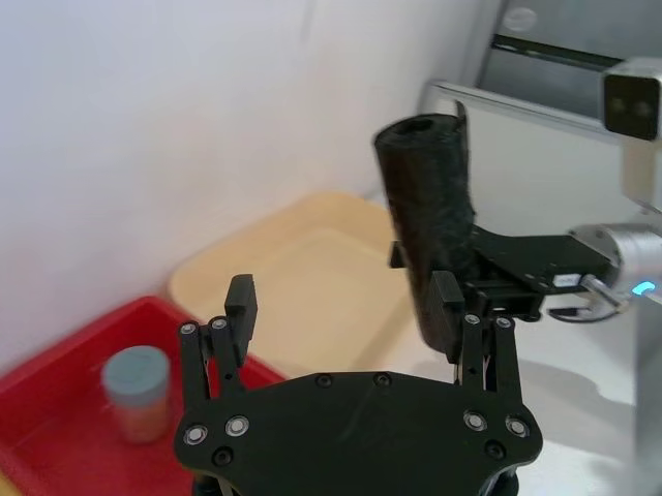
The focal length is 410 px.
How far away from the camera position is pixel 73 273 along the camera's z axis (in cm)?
36.3

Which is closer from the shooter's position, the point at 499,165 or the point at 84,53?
the point at 84,53

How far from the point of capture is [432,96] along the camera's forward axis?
0.90 metres

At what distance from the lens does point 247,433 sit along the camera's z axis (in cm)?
10.4

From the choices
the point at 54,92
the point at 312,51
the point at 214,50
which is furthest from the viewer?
the point at 312,51

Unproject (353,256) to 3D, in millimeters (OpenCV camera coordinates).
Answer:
(40, 14, 699)

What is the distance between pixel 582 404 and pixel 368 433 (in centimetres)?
60.2

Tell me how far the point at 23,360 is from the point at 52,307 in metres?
0.05

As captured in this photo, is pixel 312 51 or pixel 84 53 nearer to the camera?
pixel 84 53

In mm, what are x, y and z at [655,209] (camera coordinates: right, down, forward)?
(231, -28, 286)

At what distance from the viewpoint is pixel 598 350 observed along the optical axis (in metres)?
0.67

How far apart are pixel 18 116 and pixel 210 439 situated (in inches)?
11.30

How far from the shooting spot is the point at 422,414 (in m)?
0.11

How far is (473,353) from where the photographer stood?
14.3 centimetres

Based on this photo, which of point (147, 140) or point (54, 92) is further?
point (147, 140)

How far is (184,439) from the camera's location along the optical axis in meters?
0.10

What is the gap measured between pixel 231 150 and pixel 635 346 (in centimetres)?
74.7

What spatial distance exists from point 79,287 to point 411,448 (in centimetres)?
37.3

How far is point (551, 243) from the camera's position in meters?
0.30

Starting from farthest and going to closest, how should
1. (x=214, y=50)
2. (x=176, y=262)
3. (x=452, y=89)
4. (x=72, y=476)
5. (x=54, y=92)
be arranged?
(x=452, y=89) > (x=176, y=262) > (x=214, y=50) > (x=72, y=476) > (x=54, y=92)

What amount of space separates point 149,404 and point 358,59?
539mm

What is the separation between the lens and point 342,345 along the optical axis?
532mm

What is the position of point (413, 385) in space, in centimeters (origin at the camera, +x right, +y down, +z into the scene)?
(2.4, 4.0, 11.8)
